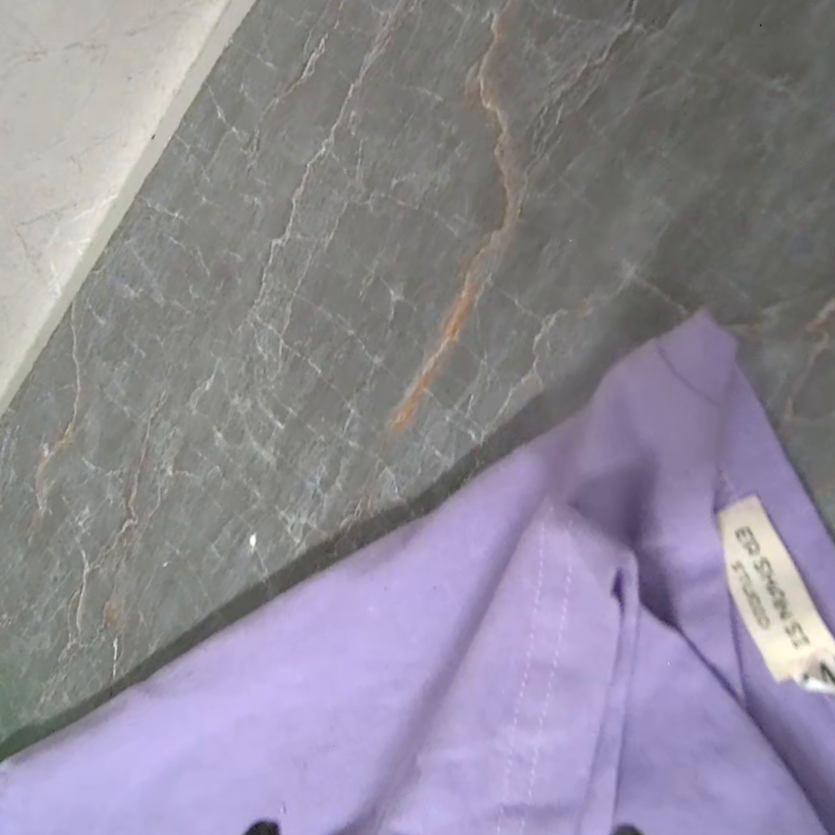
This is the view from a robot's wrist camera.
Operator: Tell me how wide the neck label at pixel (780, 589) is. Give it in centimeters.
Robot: 1.7
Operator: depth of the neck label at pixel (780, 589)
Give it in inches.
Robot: 6.3
